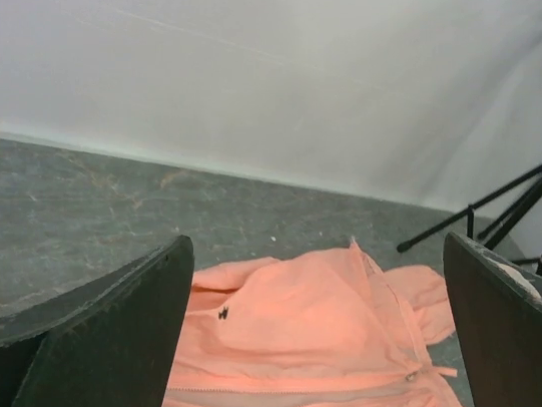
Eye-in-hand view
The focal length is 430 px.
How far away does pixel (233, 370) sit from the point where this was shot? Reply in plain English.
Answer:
527 mm, roughly.
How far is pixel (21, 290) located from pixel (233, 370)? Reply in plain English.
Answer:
Just about 265 mm.
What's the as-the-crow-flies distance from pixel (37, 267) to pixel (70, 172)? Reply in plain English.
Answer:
approx 184 mm
